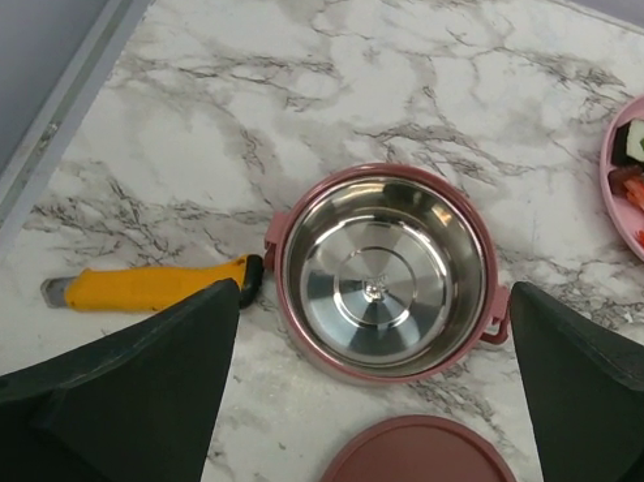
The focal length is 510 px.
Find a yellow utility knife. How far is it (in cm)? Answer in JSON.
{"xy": [147, 288], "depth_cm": 33.9}
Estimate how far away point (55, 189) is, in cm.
36.7
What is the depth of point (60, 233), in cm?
35.7
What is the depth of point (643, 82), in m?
0.509
